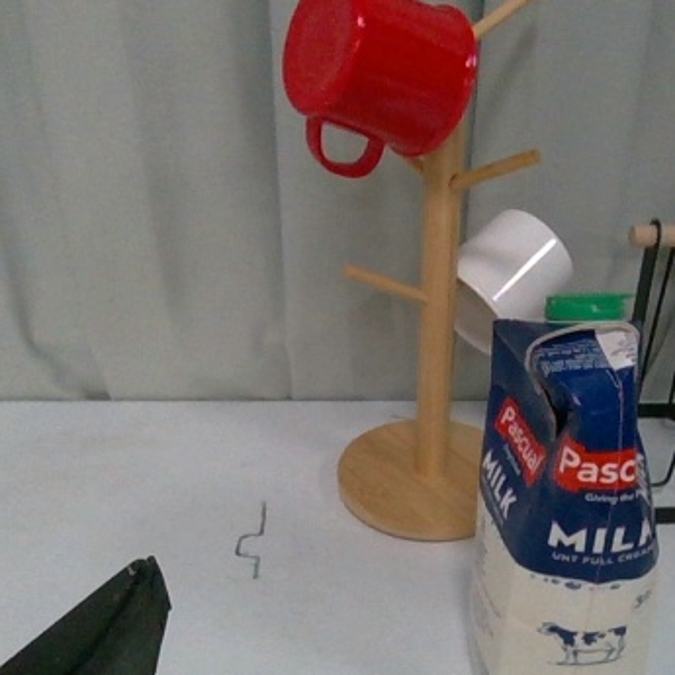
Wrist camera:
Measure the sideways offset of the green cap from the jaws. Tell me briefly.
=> Looks like 6.4 cm right.
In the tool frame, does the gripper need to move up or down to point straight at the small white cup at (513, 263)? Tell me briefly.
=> Go down.
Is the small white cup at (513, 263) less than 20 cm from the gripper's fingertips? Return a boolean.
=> False
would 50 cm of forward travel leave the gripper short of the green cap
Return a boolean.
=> False
